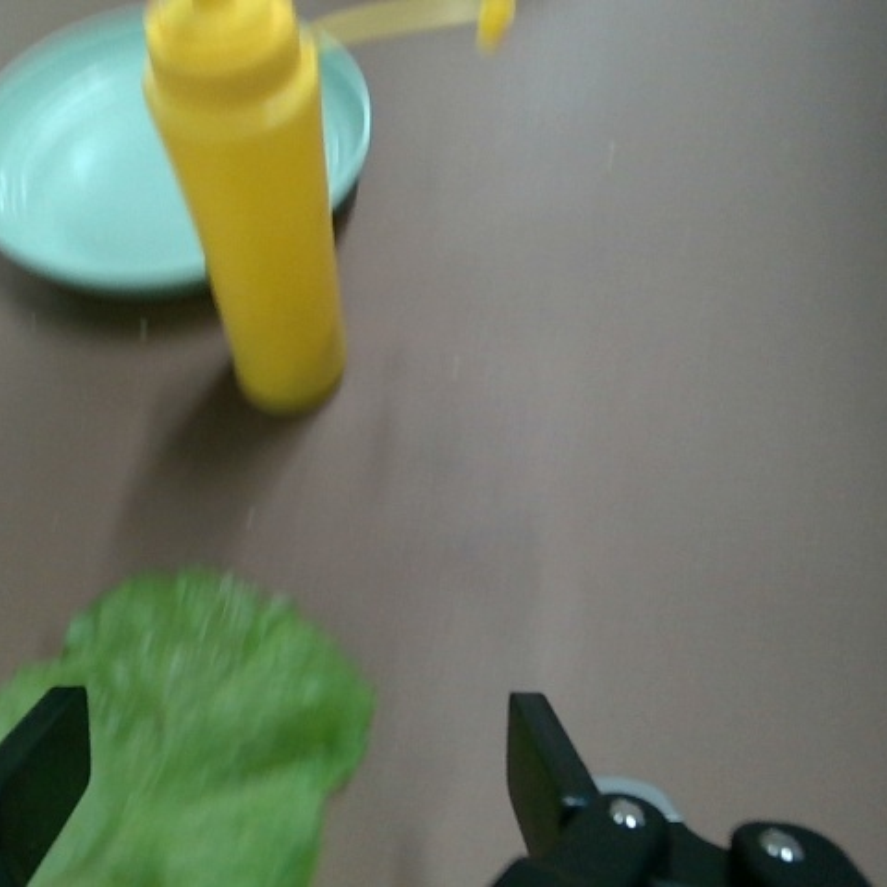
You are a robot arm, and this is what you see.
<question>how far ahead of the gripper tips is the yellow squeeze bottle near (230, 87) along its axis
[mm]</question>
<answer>30 mm</answer>
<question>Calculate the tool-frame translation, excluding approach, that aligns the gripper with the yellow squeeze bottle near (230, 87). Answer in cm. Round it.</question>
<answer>Left: 2 cm, up: 15 cm</answer>
